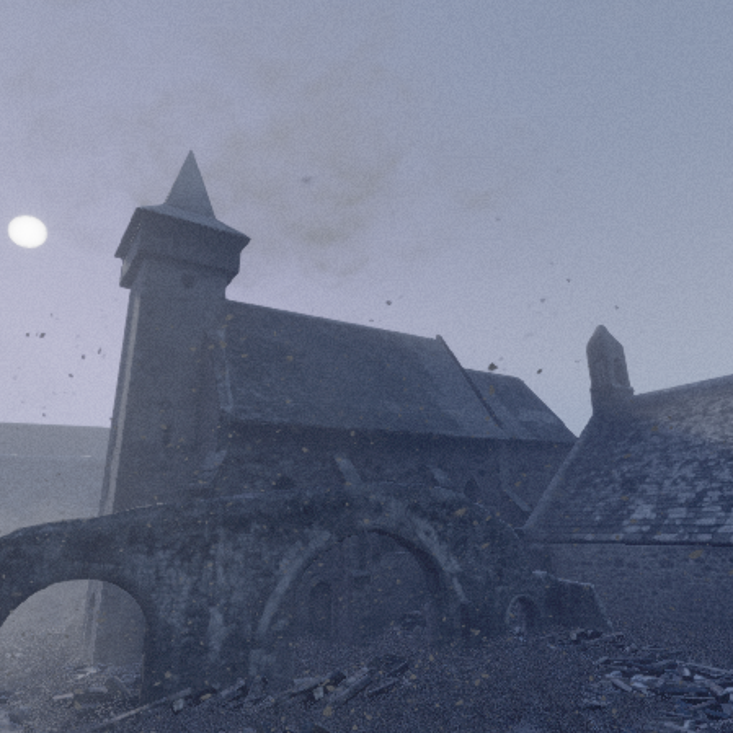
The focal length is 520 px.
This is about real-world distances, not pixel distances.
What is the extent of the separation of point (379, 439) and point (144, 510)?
9.94m

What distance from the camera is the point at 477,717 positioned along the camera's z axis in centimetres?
961

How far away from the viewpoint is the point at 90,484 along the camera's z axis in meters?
39.5

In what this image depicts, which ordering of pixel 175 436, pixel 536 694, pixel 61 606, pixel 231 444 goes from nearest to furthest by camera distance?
pixel 536 694
pixel 231 444
pixel 175 436
pixel 61 606

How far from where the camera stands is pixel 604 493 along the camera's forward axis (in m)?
20.5

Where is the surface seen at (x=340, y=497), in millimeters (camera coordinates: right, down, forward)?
(-660, 3613, 14811)

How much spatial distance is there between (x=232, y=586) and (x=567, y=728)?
25.6ft

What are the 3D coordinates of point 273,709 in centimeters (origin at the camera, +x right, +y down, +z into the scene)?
(-182, 693, 1118)

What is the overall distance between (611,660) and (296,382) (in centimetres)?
1373

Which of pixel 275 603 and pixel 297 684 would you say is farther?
pixel 275 603

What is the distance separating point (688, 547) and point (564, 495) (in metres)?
6.32

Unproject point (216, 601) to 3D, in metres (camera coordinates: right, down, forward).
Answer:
(-3.43, 5.47, 12.87)

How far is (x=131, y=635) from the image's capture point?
1731 cm

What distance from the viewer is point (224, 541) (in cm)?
1325

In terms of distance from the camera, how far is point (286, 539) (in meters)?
13.9

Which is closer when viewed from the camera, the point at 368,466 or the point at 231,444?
the point at 231,444

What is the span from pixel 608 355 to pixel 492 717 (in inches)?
787

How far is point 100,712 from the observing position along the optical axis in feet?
38.7

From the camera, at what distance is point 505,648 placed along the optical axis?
1552 centimetres

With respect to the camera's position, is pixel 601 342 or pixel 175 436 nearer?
pixel 175 436

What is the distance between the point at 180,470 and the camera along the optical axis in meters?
19.3

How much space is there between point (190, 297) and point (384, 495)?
11.3m

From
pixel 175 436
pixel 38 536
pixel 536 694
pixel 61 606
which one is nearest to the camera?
pixel 536 694
